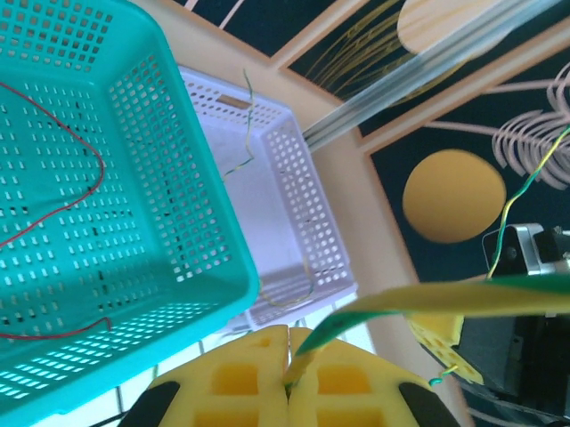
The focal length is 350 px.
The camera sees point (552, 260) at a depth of 24.7 centimeters.
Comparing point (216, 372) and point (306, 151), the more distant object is point (306, 151).
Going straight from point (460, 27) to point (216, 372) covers 75.4 centimeters.
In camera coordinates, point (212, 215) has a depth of 37.2 centimeters.
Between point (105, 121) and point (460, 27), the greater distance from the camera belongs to point (460, 27).
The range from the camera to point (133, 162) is 41.2 centimeters.
